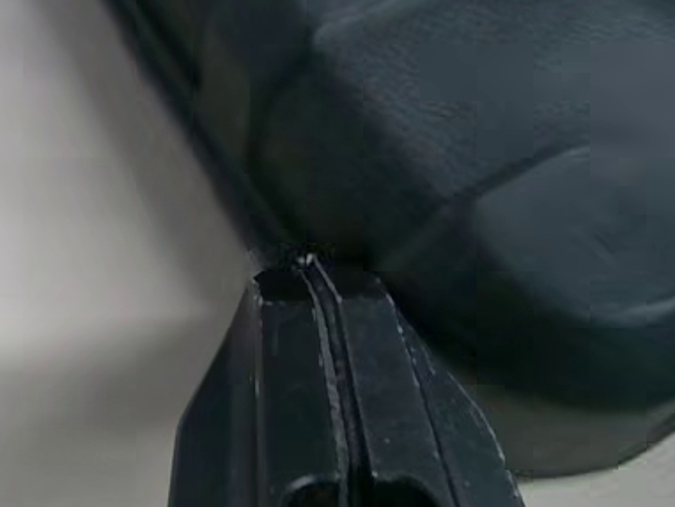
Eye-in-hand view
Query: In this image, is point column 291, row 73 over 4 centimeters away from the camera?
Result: yes
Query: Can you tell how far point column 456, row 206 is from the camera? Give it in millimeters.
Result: 78 millimeters
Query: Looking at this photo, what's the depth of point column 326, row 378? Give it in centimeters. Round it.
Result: 7 centimeters
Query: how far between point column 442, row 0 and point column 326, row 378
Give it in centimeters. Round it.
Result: 5 centimeters
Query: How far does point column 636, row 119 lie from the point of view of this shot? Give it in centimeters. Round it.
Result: 9 centimeters
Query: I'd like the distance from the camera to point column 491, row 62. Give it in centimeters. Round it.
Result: 9 centimeters
